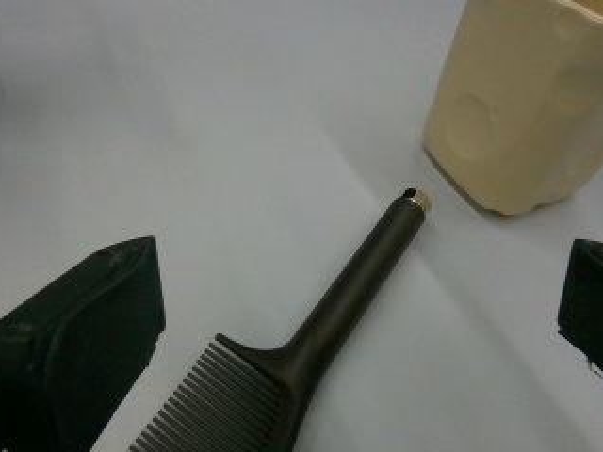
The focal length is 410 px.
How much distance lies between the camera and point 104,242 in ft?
0.663

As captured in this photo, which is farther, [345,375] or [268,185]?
[268,185]

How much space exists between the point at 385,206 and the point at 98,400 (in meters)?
0.182

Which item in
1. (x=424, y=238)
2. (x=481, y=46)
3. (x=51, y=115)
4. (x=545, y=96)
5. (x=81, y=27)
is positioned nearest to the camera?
(x=545, y=96)

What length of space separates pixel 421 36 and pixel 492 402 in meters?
0.310

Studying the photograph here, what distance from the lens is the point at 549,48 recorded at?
0.153 m

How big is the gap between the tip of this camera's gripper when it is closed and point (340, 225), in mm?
104

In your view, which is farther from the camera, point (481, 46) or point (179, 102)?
point (179, 102)

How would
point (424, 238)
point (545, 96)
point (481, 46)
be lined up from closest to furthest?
1. point (545, 96)
2. point (481, 46)
3. point (424, 238)

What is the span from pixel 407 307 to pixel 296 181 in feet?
0.310

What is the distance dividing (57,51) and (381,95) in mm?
237

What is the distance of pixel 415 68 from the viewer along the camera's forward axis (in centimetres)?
32.0

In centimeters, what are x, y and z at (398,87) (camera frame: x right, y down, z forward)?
(7.3, -10.4, 30.2)

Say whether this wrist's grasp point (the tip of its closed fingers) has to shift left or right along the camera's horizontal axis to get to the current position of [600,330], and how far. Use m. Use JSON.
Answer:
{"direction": "right", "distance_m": 0.044}

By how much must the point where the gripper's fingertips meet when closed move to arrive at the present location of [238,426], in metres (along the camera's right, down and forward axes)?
(-0.037, 0.063, 0.032)

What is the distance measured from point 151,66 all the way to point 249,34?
0.086 m

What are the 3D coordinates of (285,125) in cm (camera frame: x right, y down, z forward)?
(-1.0, -6.5, 26.5)

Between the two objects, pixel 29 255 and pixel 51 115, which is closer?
pixel 29 255

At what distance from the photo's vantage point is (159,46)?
0.318 m

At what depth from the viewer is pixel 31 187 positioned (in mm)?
222

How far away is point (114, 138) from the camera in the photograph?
0.819 ft

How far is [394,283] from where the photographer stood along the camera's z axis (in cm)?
19.4

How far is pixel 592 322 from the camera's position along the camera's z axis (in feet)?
0.260

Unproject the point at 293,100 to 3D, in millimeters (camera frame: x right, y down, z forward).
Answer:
(-5, -87, 284)

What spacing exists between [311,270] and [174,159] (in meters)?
0.108

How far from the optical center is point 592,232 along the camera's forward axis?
0.720 ft

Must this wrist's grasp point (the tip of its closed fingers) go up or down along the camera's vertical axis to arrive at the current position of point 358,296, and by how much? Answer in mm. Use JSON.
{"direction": "down", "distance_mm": 23}
